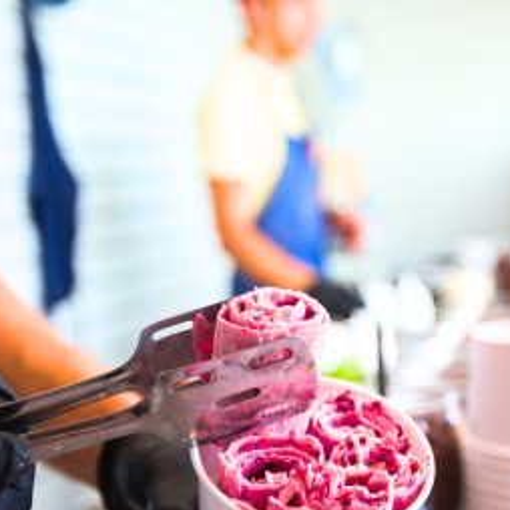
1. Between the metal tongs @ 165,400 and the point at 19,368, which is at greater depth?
The point at 19,368 is further away.
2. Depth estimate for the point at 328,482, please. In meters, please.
Approximately 0.393 m.
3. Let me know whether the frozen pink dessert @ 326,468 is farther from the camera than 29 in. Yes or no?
no
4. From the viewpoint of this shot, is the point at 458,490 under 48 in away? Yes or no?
yes
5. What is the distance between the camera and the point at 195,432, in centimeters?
40.2 cm or so.
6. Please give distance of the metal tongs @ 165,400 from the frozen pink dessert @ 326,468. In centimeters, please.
I get 7.2 cm.
